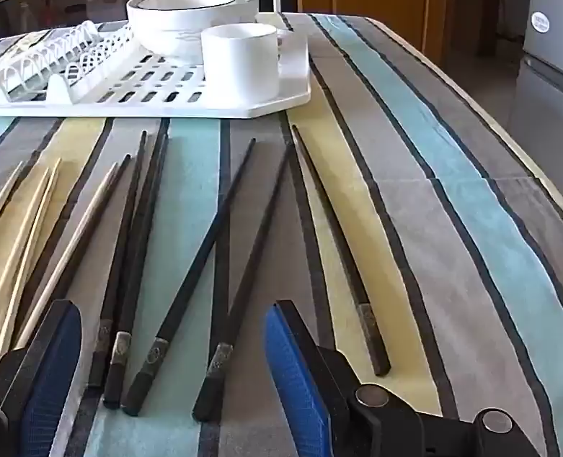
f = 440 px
Quick one: depth of the spot at <231, 216> (inches)?
10.8 inches

Quick one: depth of the spot at <213, 337> (inches)?
8.0 inches

Estimate the distance that separates the spot at <282, 44> and the spot at <3, 297>. Report lengths in inches.
18.0 inches

Roughly how far is the spot at <213, 337> from the spot at <42, 89> in the actual scene (inches)?
15.3 inches

In the actual world, the spot at <383, 399> is how far from the spot at <143, 175> (inches)?
10.3 inches

